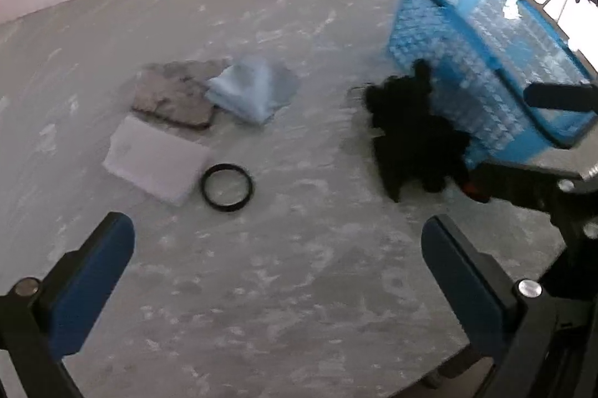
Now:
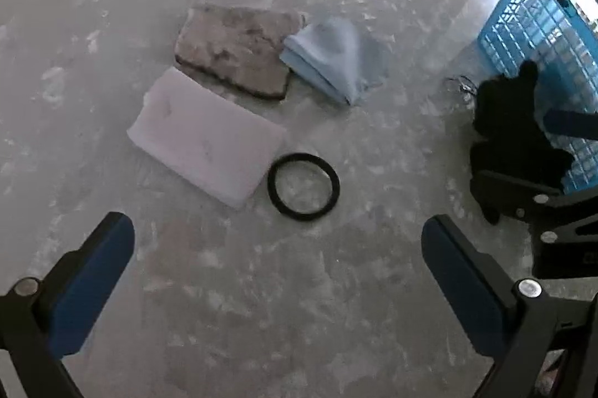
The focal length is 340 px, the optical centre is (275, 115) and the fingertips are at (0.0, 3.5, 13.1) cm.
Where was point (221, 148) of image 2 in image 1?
[164, 167]
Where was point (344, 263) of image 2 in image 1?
[264, 241]
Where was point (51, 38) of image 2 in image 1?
[42, 103]
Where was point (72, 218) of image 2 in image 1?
[72, 227]
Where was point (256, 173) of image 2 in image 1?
[188, 182]
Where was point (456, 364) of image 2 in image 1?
[376, 321]
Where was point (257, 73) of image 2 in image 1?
[189, 110]
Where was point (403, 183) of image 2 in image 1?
[311, 177]
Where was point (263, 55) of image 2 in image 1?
[194, 96]
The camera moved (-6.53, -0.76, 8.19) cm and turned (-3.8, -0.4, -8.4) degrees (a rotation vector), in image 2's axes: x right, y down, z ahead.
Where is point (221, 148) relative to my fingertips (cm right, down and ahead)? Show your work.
Same point in image 1: (164, 167)
Lens distortion: too large to triangulate
Estimated depth ~ 21.8 cm
Right of the camera = (x - centre x) * depth / focal length = (221 - 275) * 21.8 / 340 = -3.5 cm
Down from the camera = (y - centre y) * depth / focal length = (148 - 115) * 21.8 / 340 = 2.1 cm
Offset = (right, down, depth) - fingertips = (-3.5, 2.1, 21.8) - (0.0, 3.5, 13.1) = (-3.5, -1.4, 8.7) cm
Would the fingertips close on that exact spot? no
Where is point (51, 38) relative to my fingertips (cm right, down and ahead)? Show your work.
Same point in image 1: (42, 103)
Lens distortion: too large to triangulate
Estimated depth ~ 23.5 cm
Right of the camera ~ -18.8 cm
Down from the camera ~ -6.5 cm
Offset = (right, down, depth) - fingertips = (-18.8, -6.5, 23.5) - (0.0, 3.5, 13.1) = (-18.8, -10.0, 10.4) cm
Would the fingertips close on that exact spot? no
